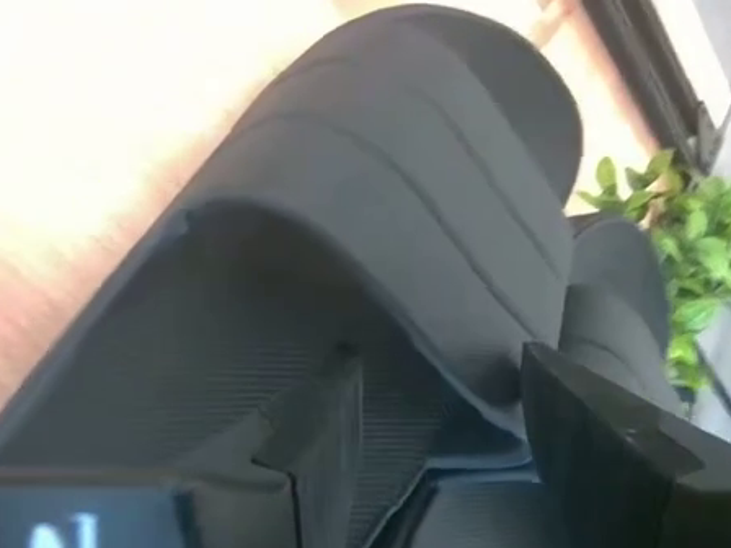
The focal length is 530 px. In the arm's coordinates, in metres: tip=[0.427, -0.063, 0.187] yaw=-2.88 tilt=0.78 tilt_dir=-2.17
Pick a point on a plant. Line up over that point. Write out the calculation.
Plant: pixel (687, 206)
Spot straight below the gripper: (172, 367)
Error right in the picture ≈ 0.261 m
Error up in the picture ≈ 0.098 m
Picture right, in the arm's axes = (cos(yaw), sin(yaw)) = (cos(-2.88), sin(-2.88)) = (-0.966, -0.259)
Picture up, in the arm's axes = (-sin(yaw), cos(yaw)) = (0.259, -0.966)
Move = error right · picture right + error up · picture up = 0.261 · (-0.966, -0.259) + 0.098 · (0.259, -0.966) = (-0.227, -0.162) m
Target = tip + move = (0.427, -0.063) + (-0.227, -0.162) = (0.200, -0.225) m
Distance to move = √((-0.227)² + (-0.162)²) = 0.279 m
Lined up already (within 0.02 m)? 0.279 ≥ 0.02, so no
